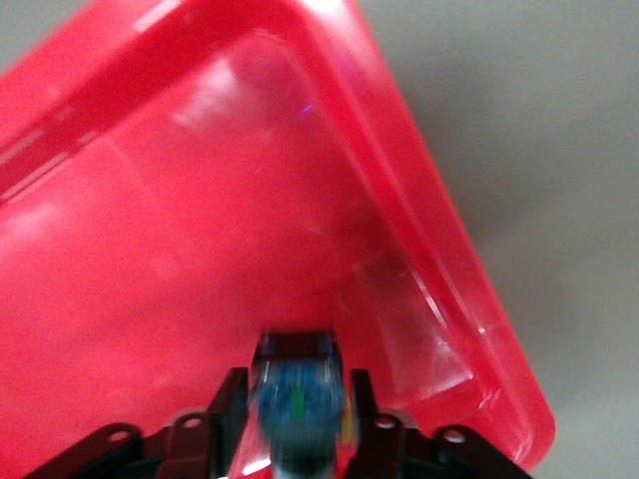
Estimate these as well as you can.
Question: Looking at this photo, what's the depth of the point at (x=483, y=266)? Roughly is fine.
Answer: 18 centimeters

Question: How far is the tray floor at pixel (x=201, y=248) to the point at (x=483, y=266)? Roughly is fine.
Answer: 13 centimeters

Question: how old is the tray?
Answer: can't tell from the photo

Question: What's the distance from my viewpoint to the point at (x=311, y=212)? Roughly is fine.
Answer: 16 centimeters

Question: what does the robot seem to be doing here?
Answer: moving a small item into or out of a tray

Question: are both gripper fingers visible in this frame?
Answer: yes, both are visible

